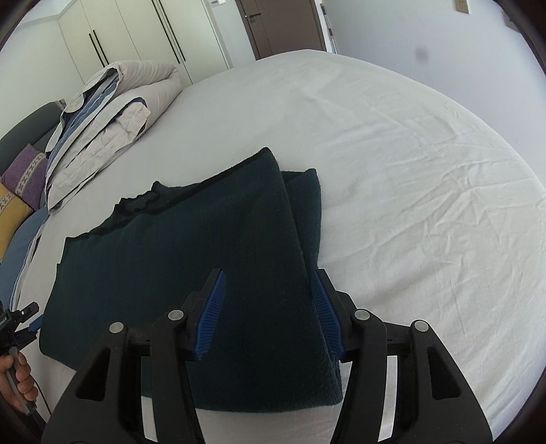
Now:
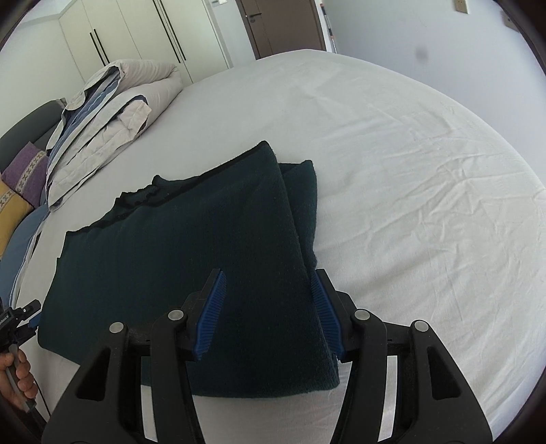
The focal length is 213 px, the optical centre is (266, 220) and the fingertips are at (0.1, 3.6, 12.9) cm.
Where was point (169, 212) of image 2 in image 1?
[170, 222]
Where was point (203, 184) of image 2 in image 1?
[204, 192]
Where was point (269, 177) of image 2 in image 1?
[271, 185]
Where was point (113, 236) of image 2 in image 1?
[113, 243]
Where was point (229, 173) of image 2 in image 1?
[231, 181]
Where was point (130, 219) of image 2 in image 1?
[129, 227]
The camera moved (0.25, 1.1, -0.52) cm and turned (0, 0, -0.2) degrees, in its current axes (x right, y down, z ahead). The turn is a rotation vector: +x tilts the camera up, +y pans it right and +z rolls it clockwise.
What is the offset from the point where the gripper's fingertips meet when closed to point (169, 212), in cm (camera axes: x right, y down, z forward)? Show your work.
In image 1: (170, 222)
Lens distortion: small
Corrected for the turn = (170, 222) rotated by (0, 0, 0.2) degrees = (170, 222)
Disparity in y = 222 − 212 = 10 px
Pixels from centre = 222 − 220 = 2 px
Depth = (focal length × move down − pixels from centre × move ahead) ÷ disparity = (213 × 1.1 − 2 × (-0.52)) ÷ 10 = (234.3 − (-1.04)) ÷ 10 = 235.34 ÷ 10 = 23.5 cm
Right of the camera ≈ -11.6 cm
Down from the camera ≈ -0.9 cm
Offset = (right, down, depth) − fingertips = (-11.6, -0.9, 23.5) − (0.1, 3.6, 12.9) = (-11.7, -4.5, 10.6) cm
Is that point where the fingertips would close? no
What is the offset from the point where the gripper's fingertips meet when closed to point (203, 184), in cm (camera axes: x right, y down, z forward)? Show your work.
In image 1: (204, 192)
Lens distortion: small
Corrected for the turn = (204, 192) rotated by (0, 0, 0.2) degrees = (204, 192)
Disparity in y = 192 − 184 = 8 px, too small to triangulate
Estimated depth ≈ 26.3 cm
Right of the camera ≈ -8.1 cm
Down from the camera ≈ -4.7 cm
Offset = (right, down, depth) − fingertips = (-8.1, -4.7, 26.3) − (0.1, 3.6, 12.9) = (-8.2, -8.3, 13.4) cm
Is that point where the fingertips would close? no
